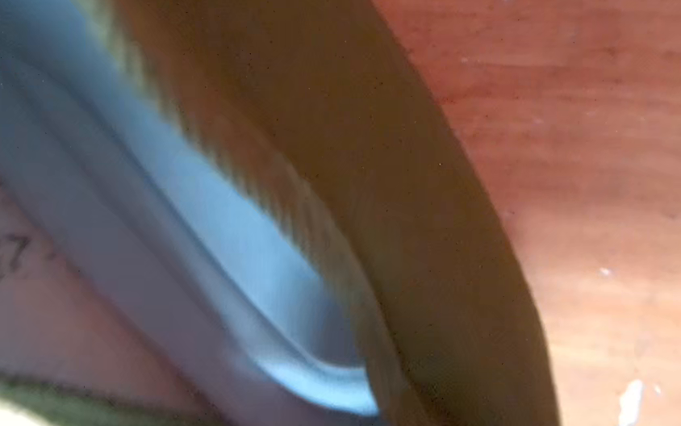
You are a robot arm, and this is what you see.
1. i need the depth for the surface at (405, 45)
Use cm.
The distance from the camera to the surface at (405, 45) comes out to 12.4cm.
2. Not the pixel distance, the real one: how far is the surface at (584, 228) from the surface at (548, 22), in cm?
The 3D distance between the surface at (584, 228) and the surface at (548, 22) comes to 4.6cm.
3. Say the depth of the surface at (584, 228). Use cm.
The distance from the camera to the surface at (584, 228) comes out to 13.8cm.
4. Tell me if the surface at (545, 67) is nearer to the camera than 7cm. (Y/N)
N
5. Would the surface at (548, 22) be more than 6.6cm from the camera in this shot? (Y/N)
Y
